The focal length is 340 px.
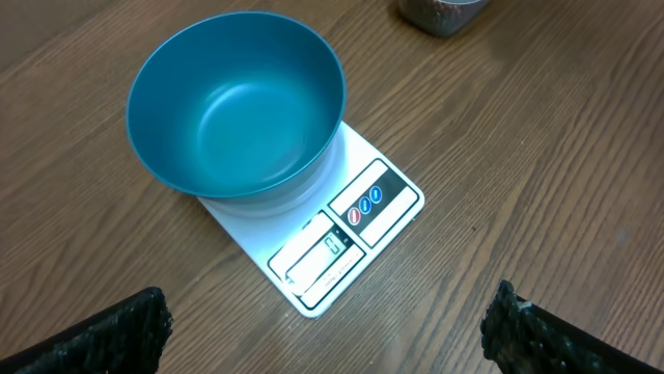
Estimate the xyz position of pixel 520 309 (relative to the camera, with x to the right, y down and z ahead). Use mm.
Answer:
(46, 30, 82)

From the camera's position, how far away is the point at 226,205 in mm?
291

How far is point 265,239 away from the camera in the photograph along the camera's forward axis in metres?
0.294

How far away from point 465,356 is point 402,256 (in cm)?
9.4

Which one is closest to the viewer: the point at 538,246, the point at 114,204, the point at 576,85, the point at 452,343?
the point at 452,343

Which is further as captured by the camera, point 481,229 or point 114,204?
point 114,204

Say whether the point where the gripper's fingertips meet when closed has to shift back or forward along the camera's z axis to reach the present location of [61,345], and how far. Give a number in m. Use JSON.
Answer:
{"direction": "back", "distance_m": 0.033}

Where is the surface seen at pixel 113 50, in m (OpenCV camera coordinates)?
(-0.271, -0.170, 0.411)

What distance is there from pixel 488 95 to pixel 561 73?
92mm

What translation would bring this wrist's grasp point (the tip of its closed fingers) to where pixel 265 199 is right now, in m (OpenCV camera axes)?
(-0.051, -0.025, 0.161)

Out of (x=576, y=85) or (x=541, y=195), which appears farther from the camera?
(x=576, y=85)

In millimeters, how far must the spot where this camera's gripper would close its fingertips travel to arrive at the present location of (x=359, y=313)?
207

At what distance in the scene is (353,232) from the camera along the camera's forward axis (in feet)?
0.977

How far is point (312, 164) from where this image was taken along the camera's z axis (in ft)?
0.783

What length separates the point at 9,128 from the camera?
37.3cm

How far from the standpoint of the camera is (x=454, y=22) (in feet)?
1.226

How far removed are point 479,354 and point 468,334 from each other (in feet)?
0.057

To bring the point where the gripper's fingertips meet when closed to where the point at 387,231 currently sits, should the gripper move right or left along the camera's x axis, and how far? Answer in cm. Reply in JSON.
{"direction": "right", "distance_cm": 4.9}

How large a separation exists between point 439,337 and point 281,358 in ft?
0.432

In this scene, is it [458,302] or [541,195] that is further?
[541,195]

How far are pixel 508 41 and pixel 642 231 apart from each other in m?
0.243

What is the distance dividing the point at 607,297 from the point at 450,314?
137mm

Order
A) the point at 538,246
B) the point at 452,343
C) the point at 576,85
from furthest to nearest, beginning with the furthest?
the point at 576,85 → the point at 538,246 → the point at 452,343

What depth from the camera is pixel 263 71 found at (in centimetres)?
32.4

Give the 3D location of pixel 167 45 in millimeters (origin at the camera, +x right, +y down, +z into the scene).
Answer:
(-136, -117, 274)

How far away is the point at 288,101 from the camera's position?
1.062 ft

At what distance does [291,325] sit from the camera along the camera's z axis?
286 mm
